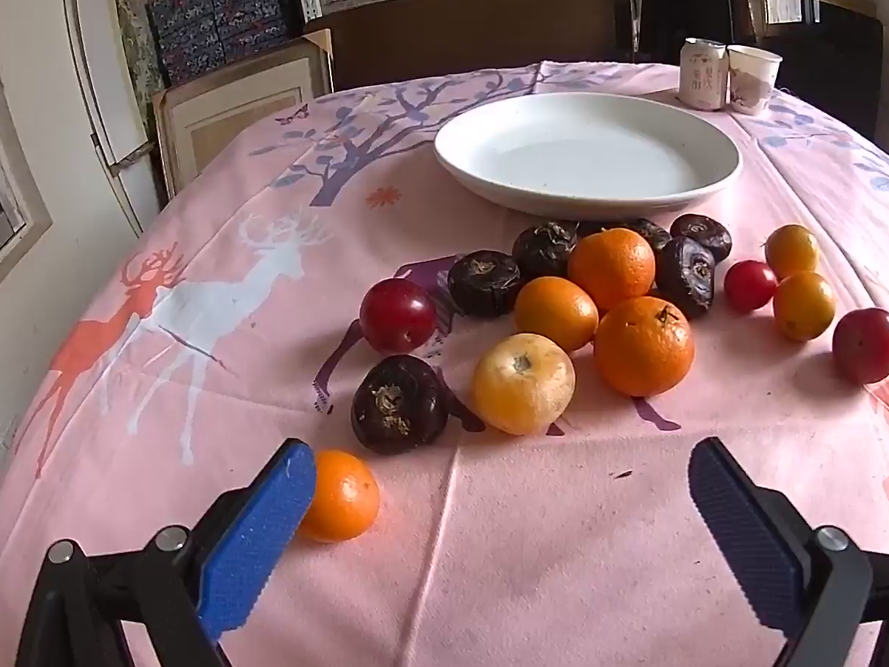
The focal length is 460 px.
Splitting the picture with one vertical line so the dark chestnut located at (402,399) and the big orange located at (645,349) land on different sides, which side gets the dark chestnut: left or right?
left
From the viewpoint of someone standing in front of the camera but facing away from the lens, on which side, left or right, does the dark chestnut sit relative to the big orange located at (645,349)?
left
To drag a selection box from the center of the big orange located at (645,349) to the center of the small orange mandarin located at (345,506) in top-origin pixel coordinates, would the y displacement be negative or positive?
positive
